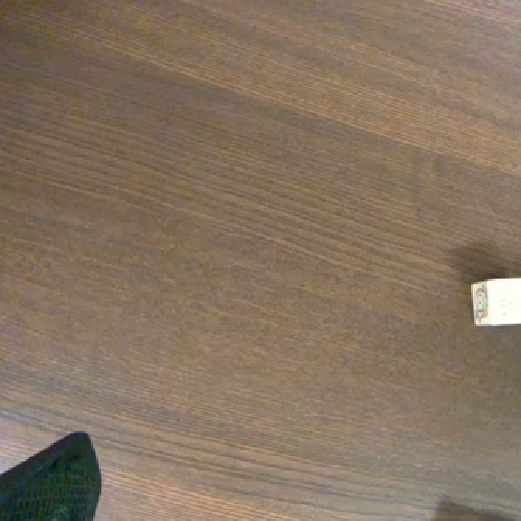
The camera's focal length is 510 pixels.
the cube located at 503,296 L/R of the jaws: right
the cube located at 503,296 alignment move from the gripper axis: right by 12.2 cm, down by 8.8 cm
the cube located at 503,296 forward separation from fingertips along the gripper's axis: 23.1 cm
